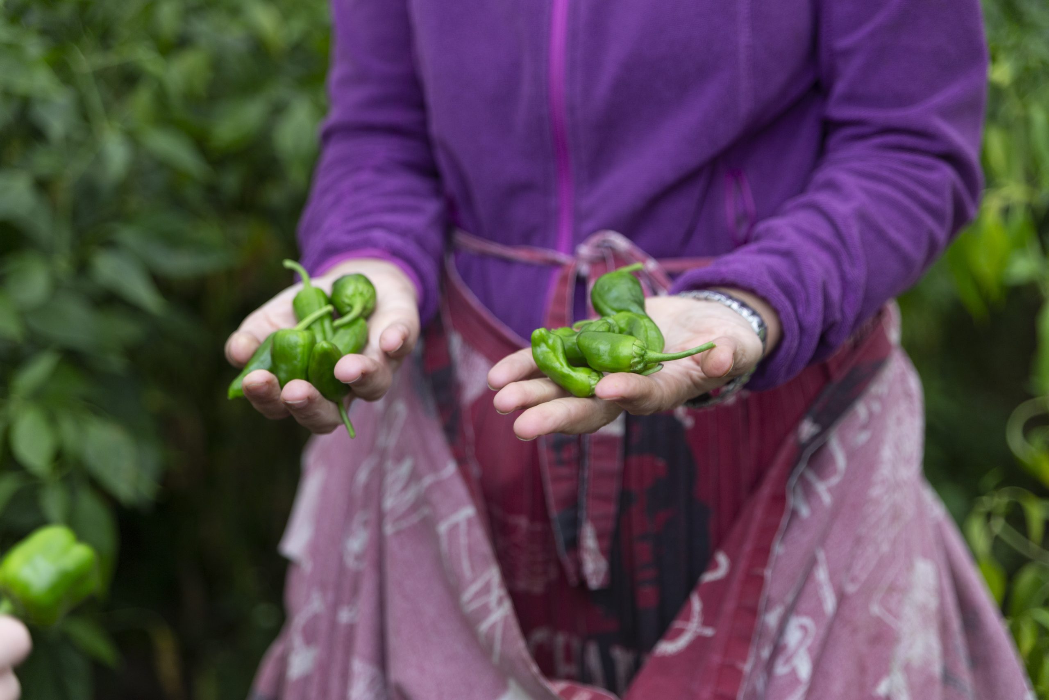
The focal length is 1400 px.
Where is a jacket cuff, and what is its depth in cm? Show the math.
Pixel: (773, 296)
Opposite edges: (716, 259), (797, 374)
Size in the image = √((797 − 716)² + (374 − 259)²) = 141 px
True size ≈ 8.4 cm
Depth = focal length × true size / size in the image = 1400 × 8.4 / 141 = 83.4 cm
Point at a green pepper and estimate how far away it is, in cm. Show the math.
Pixel: (625, 352)
Opposite edges: (579, 348), (714, 346)
Size in the image = √((714 − 579)² + (348 − 346)²) = 135 px
True size ≈ 8.0 cm
Depth = focal length × true size / size in the image = 1400 × 8.0 / 135 = 83.0 cm
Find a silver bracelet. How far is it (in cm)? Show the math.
Pixel: (753, 324)
Opposite edges: (721, 402), (733, 297)
Size in the image = √((733 − 721)² + (402 − 297)²) = 106 px
True size ≈ 6.3 cm
Depth = focal length × true size / size in the image = 1400 × 6.3 / 106 = 83.2 cm
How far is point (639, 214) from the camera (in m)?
0.937
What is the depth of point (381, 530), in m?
0.971
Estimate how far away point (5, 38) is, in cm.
107.3
